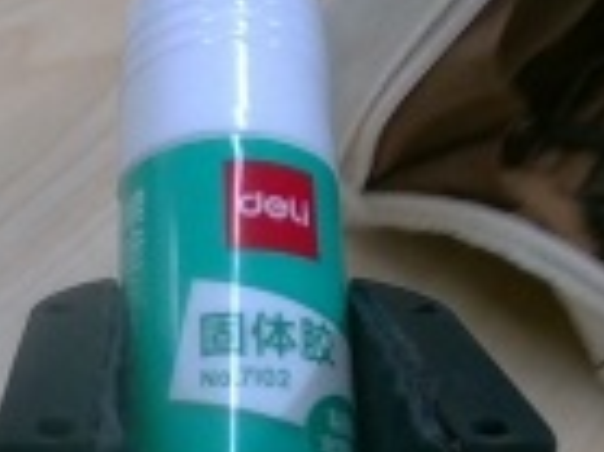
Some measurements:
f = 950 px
Question: Where in the image do you see a green glue stick, and how far from the camera (in centimetres)?
Answer: (232, 432), 8.9 centimetres

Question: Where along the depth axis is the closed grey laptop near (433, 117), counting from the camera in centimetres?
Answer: Not visible

